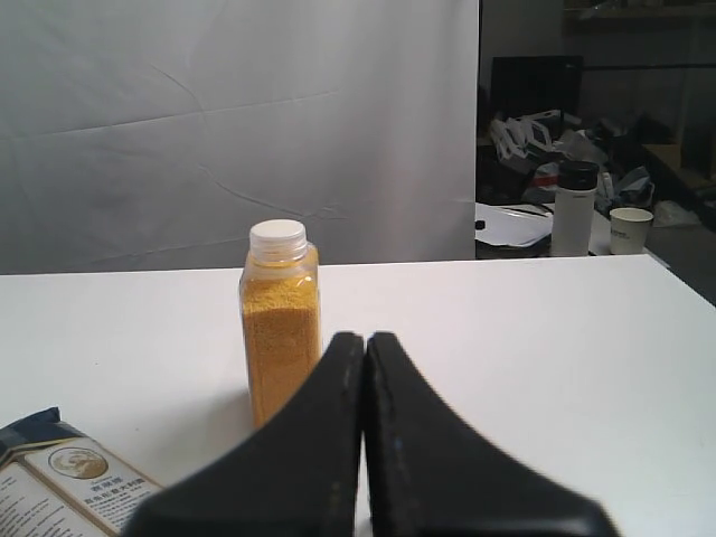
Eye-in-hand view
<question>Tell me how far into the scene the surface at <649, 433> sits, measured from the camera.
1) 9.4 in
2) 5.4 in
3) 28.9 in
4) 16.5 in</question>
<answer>4</answer>
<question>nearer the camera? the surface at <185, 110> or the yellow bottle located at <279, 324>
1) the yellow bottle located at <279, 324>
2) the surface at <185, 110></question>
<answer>1</answer>
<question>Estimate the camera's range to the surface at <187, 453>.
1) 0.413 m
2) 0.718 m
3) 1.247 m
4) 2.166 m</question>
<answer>1</answer>
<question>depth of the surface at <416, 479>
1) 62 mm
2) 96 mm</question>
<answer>1</answer>
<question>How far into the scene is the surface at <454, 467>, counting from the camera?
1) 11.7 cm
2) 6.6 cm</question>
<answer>2</answer>
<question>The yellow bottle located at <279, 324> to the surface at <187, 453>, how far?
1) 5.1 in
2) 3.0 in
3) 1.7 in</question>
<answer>1</answer>
